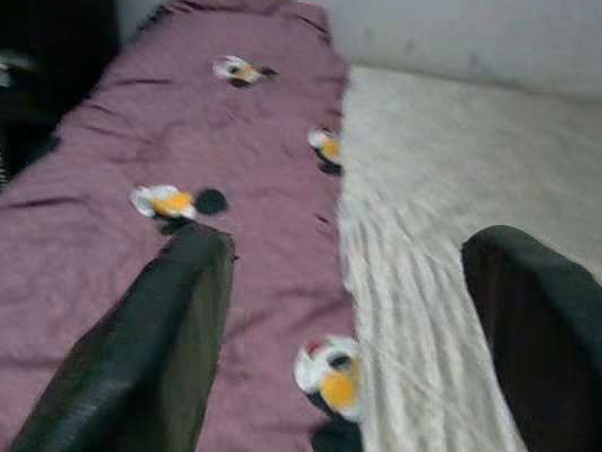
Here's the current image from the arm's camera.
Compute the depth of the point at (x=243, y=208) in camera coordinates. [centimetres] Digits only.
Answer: 66
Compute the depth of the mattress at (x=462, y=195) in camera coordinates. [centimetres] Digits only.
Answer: 80
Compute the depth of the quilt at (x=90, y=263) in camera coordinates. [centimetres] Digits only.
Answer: 56
